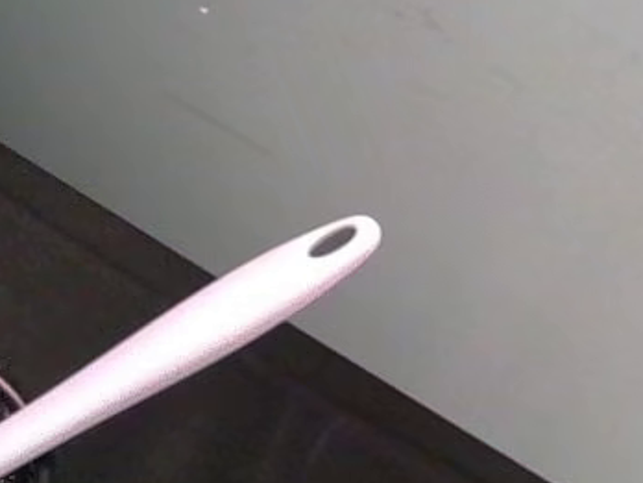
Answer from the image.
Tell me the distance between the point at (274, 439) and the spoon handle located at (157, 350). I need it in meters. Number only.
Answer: 0.198
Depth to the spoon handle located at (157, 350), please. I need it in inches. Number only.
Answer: 6.0
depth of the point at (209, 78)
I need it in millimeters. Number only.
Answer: 707
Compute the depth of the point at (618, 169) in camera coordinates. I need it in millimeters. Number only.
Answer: 614
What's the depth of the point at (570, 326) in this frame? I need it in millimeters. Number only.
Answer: 676
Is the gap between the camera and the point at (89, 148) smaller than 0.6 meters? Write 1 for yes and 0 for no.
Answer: 0
